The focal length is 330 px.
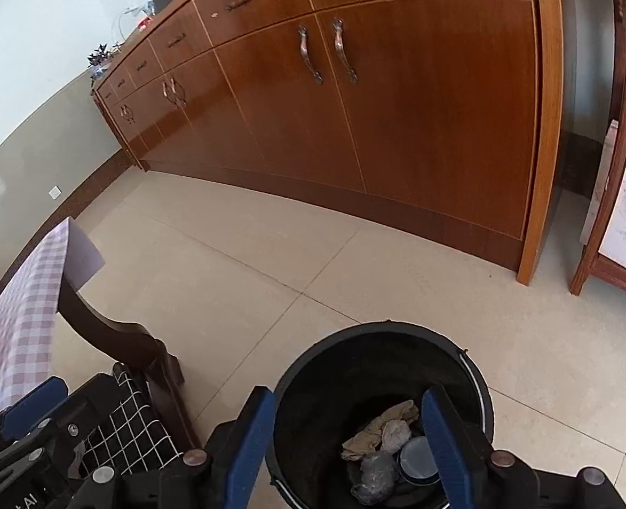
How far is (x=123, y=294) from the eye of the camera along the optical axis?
1075 mm

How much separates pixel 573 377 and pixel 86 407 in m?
0.664

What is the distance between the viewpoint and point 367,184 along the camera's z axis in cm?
75.7

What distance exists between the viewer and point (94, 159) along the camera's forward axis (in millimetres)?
2162

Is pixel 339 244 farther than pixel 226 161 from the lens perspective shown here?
No

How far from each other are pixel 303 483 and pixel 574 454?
0.444 meters

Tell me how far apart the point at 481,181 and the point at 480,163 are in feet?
0.133

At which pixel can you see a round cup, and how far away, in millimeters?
(418, 461), 389 millimeters

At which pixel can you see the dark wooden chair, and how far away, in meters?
[129,346], 0.599 meters

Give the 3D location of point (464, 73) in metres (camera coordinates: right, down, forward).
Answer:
(0.217, -0.287, 0.409)

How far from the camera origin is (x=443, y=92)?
1.510 ft

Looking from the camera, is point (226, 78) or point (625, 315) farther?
point (226, 78)

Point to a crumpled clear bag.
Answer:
[374,477]

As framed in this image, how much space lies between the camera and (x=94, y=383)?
0.382 ft

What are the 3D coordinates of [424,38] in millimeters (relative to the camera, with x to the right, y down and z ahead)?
(157, -346, 409)

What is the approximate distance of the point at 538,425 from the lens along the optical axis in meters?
0.392

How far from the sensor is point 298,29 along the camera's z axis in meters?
0.544

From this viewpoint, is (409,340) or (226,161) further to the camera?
(226,161)

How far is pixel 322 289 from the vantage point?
759 millimetres
